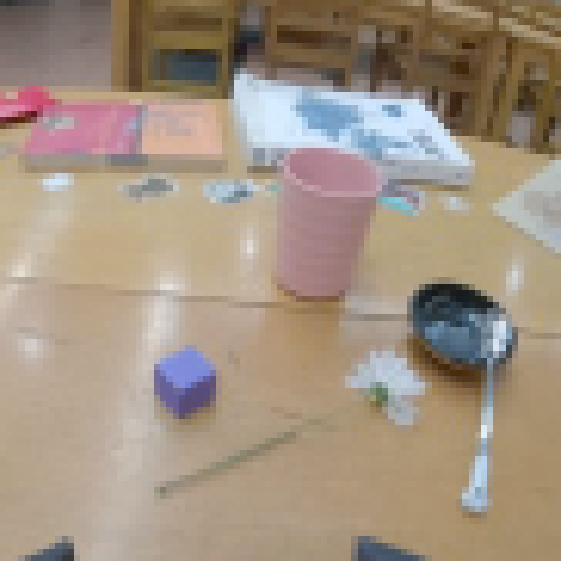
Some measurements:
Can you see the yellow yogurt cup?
Nope.
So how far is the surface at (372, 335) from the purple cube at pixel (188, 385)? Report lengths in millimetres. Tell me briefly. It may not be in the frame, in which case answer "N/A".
165 mm
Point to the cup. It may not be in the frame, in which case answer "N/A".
(329, 225)
